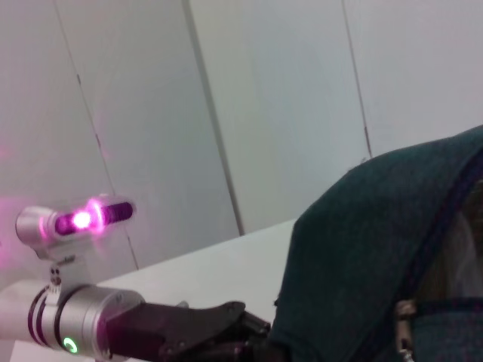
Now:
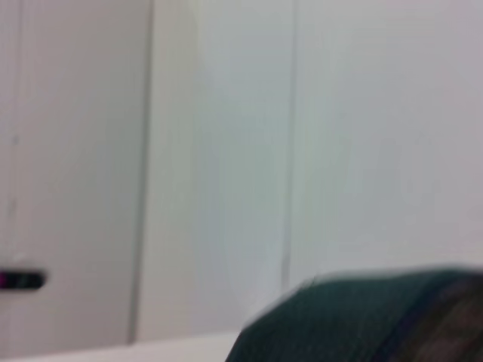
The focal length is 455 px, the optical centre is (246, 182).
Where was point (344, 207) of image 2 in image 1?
[423, 52]
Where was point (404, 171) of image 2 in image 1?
out of view
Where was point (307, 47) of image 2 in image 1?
out of view
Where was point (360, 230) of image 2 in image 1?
[445, 73]
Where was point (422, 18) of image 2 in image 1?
out of view
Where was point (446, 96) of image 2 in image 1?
out of view
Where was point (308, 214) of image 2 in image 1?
[384, 70]
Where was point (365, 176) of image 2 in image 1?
[441, 11]
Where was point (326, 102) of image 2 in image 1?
out of view
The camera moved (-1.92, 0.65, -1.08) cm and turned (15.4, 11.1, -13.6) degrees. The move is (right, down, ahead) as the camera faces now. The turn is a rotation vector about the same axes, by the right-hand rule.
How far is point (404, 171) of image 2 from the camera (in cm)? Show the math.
Match in image 1: out of view, so can't triangulate
Depth by eye ≈ 55.3 cm
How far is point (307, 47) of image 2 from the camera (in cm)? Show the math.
Match in image 1: out of view, so can't triangulate
Depth by eye ≈ 71.0 cm
